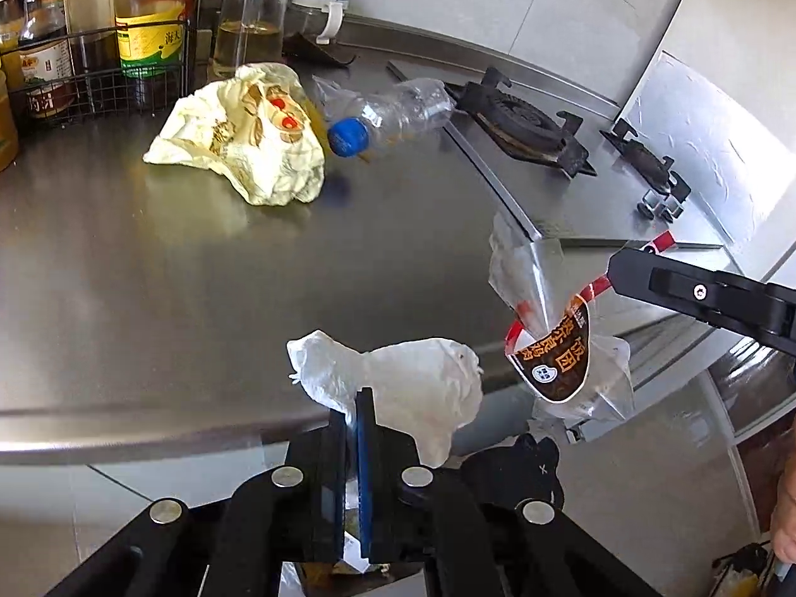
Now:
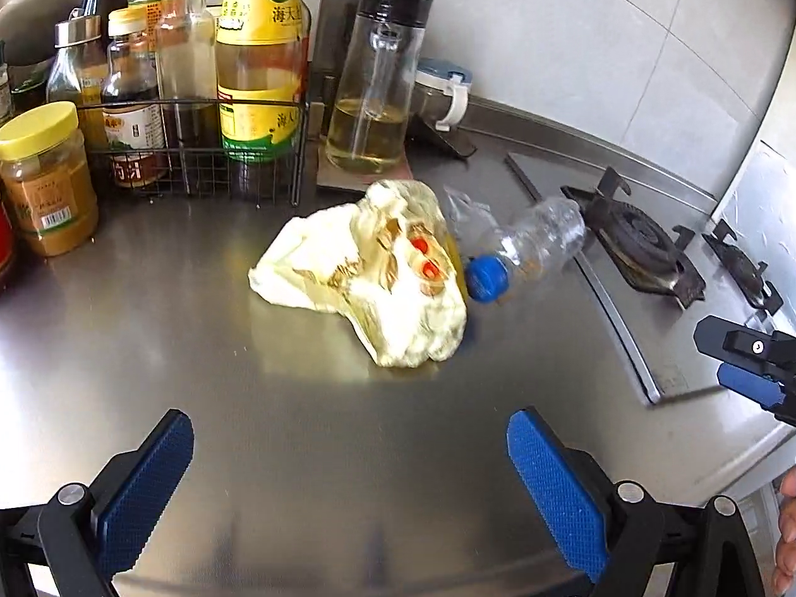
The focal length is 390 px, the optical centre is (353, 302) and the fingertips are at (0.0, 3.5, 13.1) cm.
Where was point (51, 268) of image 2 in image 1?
out of view
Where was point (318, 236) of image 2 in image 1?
[196, 113]
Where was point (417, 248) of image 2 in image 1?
[276, 106]
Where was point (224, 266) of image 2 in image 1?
[126, 165]
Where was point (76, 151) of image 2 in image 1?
out of view
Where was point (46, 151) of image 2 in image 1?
out of view
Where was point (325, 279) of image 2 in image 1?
[204, 146]
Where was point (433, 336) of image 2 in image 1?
[296, 176]
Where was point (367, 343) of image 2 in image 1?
[241, 190]
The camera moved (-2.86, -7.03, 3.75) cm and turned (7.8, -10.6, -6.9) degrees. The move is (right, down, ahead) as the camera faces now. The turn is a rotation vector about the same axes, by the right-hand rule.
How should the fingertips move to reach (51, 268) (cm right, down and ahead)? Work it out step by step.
Match in image 1: out of view, so can't triangulate
Estimated depth: about 23.8 cm
Right of the camera: about -23.8 cm
Down from the camera: about -2.7 cm
Offset = (right, down, depth) - fingertips = (-23.8, -2.7, 23.8) - (0.0, 3.5, 13.1) = (-23.8, -6.2, 10.7) cm
Is that point where the fingertips would close? no
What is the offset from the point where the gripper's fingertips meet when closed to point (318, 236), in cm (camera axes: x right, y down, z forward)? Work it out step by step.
Match in image 1: (196, 113)
Lens distortion: too large to triangulate
Estimated depth: about 22.4 cm
Right of the camera = (x - centre x) * depth / focal length = (318 - 353) * 22.4 / 390 = -2.0 cm
Down from the camera = (y - centre y) * depth / focal length = (236 - 302) * 22.4 / 390 = -3.8 cm
Offset = (right, down, depth) - fingertips = (-2.0, -3.8, 22.4) - (0.0, 3.5, 13.1) = (-2.0, -7.3, 9.3) cm
Is that point where the fingertips would close? no
